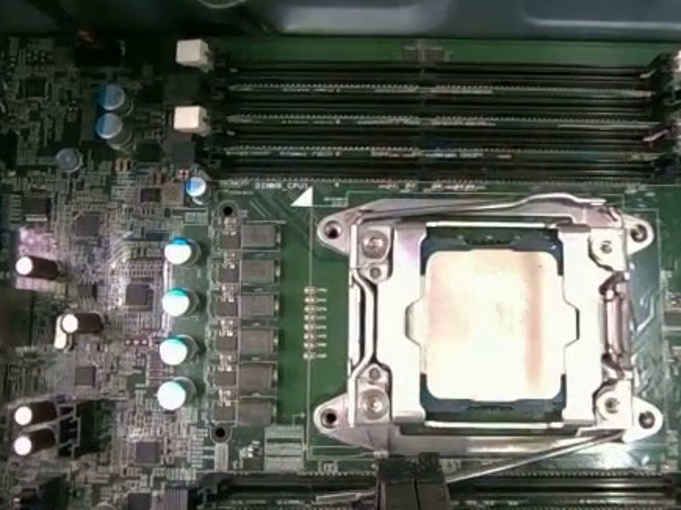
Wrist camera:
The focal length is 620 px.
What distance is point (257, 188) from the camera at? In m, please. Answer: around 0.192 m
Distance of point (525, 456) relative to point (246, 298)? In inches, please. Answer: around 3.7 in
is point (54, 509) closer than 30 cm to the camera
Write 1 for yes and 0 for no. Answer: 1
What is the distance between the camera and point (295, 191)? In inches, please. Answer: around 7.5 in
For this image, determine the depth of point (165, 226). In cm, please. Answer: around 19.1 cm
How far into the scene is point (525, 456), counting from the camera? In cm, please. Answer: around 17.9 cm
